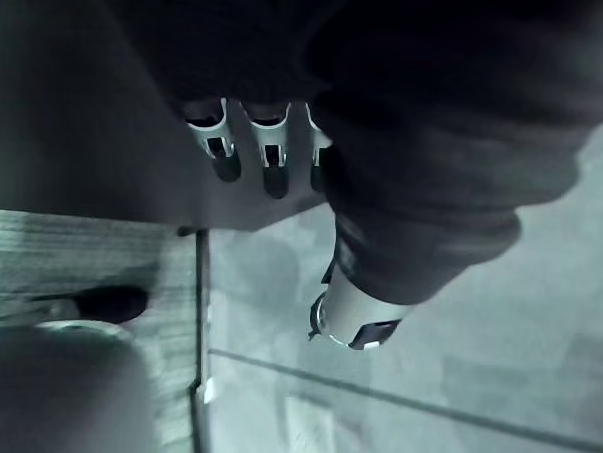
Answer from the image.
[request] depth from camera for point (x=48, y=233)
Answer in cm.
[reply] I'd estimate 52.8 cm.
[request] Calculate the distance from point (x=549, y=94) to point (x=48, y=233). Answer in cm.
[reply] Looks like 67.1 cm.
[request] Roughly how far is point (x=2, y=109) from point (x=185, y=94) in the actual scene? Answer in cm.
[reply] Around 17.2 cm.
[request] How distant is point (x=157, y=238) from point (x=190, y=353)? Answer in cm.
[reply] Looks like 24.8 cm.
[request] Need depth of point (x=2, y=109) from the camera. Answer in cm.
[reply] Looks like 17.9 cm.
[request] Depth check: which is nearer the camera, point (x=185, y=94) or point (x=190, y=353)?
[reply] The closer one is point (x=185, y=94).
